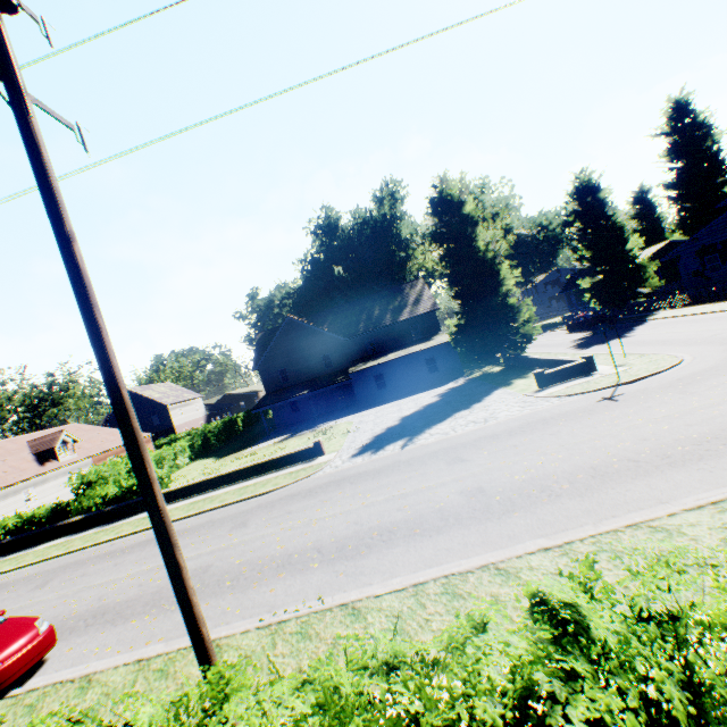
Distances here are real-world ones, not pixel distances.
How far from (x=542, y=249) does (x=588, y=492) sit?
69.9m

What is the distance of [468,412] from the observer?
18656 mm

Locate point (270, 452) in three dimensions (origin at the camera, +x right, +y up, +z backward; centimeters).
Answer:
(-655, -631, -2573)

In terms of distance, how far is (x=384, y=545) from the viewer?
855 cm

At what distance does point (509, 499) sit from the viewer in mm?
8805

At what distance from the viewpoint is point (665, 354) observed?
17047mm

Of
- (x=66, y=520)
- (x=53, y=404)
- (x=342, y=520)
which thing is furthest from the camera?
(x=53, y=404)

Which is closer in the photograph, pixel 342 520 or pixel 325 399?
pixel 342 520

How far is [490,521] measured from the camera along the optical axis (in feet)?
26.6

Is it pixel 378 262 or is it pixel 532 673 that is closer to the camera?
pixel 532 673

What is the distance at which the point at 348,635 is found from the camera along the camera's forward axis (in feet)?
11.7

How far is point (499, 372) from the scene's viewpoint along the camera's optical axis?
94.2 ft

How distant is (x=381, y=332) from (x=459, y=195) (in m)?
15.6

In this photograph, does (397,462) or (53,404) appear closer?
(397,462)

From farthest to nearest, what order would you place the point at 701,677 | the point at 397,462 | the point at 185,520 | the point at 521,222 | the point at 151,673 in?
the point at 521,222 > the point at 185,520 > the point at 397,462 > the point at 151,673 > the point at 701,677

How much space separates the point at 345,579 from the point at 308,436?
20.2 m

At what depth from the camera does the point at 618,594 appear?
507 centimetres

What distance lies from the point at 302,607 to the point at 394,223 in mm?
51560

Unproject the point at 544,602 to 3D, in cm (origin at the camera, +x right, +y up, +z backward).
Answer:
(169, -223, -338)

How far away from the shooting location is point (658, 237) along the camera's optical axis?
5988 centimetres

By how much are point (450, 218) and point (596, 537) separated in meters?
26.8

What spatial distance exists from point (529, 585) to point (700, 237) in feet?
137

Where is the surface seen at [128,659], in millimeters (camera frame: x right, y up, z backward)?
(-4656, -5873, -7215)
